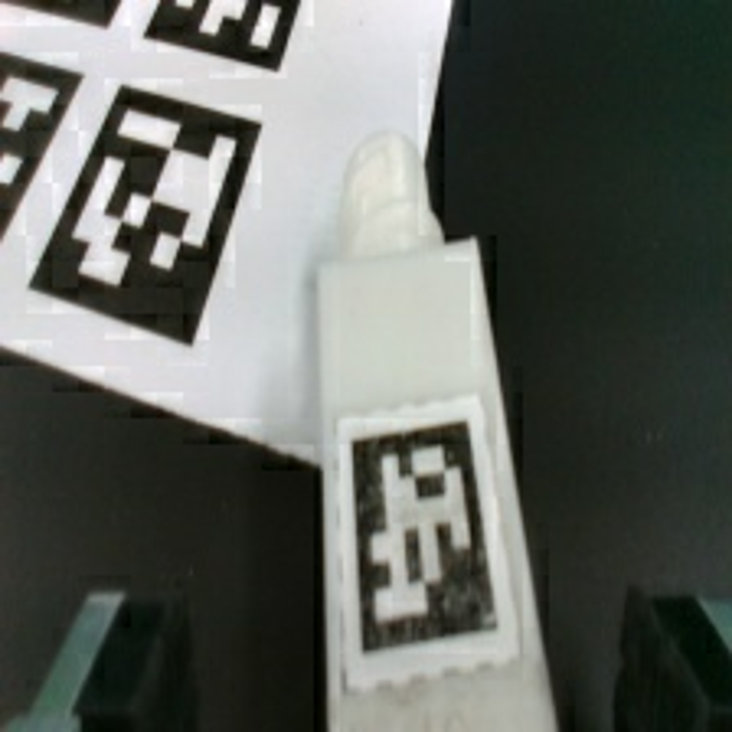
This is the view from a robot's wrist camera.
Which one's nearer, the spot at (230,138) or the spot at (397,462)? the spot at (397,462)
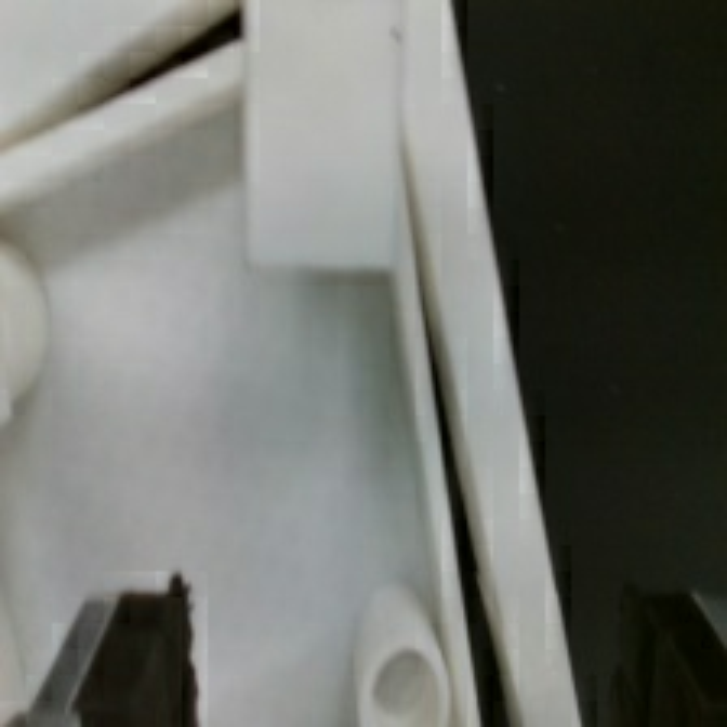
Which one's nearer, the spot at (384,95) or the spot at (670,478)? the spot at (384,95)
